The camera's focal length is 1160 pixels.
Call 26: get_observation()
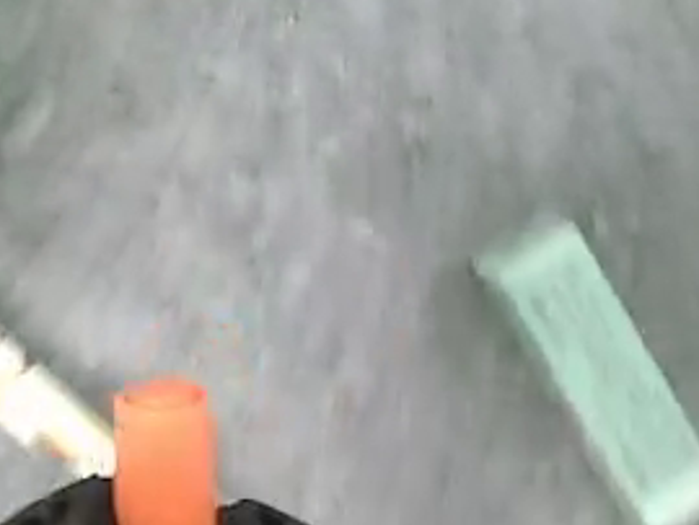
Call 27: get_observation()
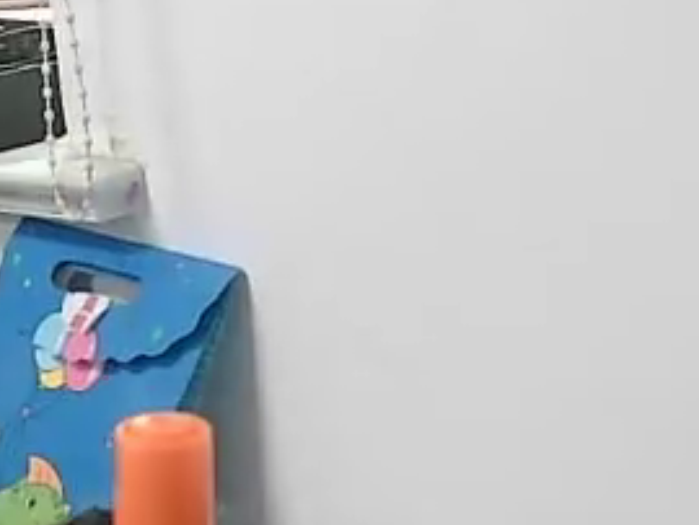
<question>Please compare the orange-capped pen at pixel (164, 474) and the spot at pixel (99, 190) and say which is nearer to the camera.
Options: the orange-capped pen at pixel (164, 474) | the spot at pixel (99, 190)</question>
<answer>the orange-capped pen at pixel (164, 474)</answer>
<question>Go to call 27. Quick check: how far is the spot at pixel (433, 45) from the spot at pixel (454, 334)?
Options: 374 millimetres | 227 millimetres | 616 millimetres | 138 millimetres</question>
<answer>138 millimetres</answer>
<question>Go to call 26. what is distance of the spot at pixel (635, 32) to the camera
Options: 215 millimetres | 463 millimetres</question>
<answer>215 millimetres</answer>
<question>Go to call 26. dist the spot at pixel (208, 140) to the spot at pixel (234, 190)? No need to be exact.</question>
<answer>10 millimetres</answer>
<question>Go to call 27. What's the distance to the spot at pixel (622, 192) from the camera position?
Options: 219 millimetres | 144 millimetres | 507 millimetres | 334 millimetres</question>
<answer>507 millimetres</answer>
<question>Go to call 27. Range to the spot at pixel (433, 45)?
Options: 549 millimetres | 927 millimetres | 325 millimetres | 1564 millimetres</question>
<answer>549 millimetres</answer>
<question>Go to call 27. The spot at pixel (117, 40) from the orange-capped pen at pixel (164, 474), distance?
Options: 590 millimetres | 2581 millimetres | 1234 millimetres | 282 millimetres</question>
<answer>590 millimetres</answer>
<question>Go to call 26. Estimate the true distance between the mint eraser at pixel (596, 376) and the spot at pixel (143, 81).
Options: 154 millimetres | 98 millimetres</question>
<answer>98 millimetres</answer>
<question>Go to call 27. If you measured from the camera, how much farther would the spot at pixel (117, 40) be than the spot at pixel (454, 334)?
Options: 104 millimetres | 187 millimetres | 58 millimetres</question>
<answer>104 millimetres</answer>
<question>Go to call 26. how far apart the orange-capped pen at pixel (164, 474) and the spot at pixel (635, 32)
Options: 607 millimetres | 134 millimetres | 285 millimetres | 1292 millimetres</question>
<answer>134 millimetres</answer>
